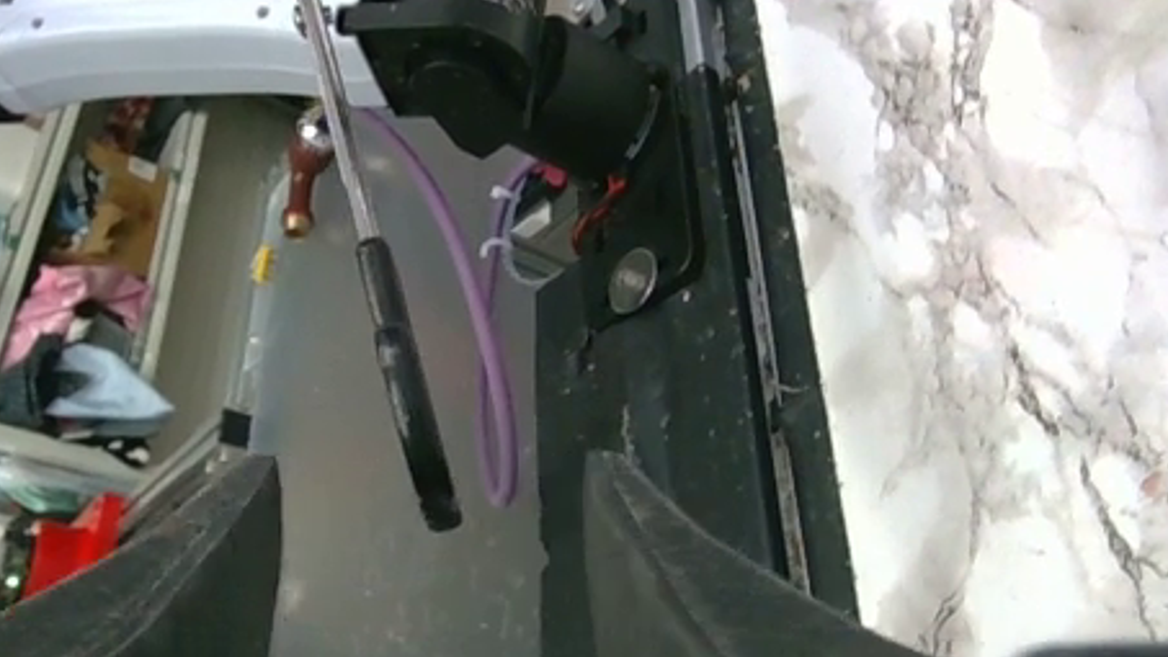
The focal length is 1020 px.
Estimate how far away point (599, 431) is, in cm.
44.0
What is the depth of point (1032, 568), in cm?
26.8
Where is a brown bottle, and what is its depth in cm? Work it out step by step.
Location: (300, 215)
Edges: (286, 233), (319, 125)
Apparent size = √((319 − 286)² + (233 − 125)²) = 113 px
Actual size ≈ 9.2 cm
Depth = focal length × actual size ÷ apparent size = 1020 × 9.2 ÷ 113 = 83.0 cm
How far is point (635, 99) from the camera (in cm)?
45.7
